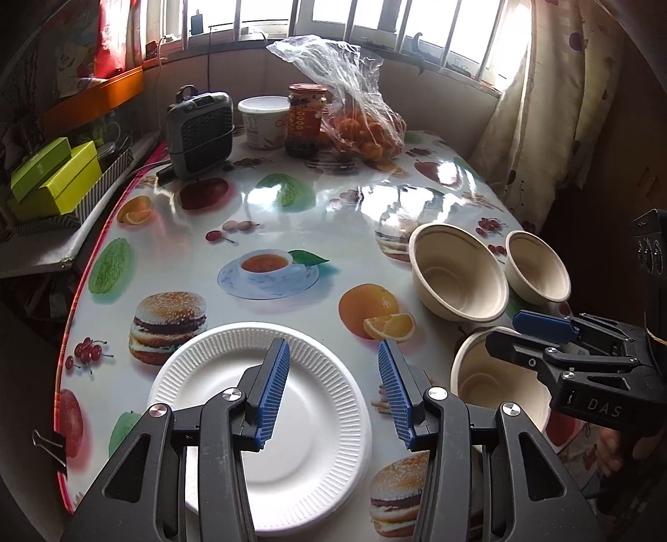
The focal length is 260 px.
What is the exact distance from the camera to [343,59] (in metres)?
0.370

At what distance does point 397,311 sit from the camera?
0.866ft

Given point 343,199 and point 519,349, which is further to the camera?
point 343,199

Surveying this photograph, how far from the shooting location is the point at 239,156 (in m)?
0.417

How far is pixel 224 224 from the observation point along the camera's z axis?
12.10 inches

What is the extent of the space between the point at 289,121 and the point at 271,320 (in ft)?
1.134

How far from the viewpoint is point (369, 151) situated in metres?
0.433

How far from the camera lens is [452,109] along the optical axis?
0.586 metres

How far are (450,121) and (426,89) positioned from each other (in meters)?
0.138

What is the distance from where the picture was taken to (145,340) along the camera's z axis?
0.672ft

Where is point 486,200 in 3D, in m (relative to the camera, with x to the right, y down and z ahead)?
(0.307, -0.158, 0.427)

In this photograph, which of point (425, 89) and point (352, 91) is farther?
point (425, 89)

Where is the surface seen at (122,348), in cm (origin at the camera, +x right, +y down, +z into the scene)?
(-21.7, 7.1, 19.3)

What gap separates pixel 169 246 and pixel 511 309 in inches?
18.02

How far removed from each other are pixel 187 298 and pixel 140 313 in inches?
2.38

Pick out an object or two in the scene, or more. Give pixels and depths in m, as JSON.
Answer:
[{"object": "white plate", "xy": [306, 431], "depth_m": 0.177}, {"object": "table", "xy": [334, 217], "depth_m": 0.338}]

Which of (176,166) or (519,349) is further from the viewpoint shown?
(176,166)

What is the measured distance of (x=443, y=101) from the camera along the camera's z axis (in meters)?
0.565
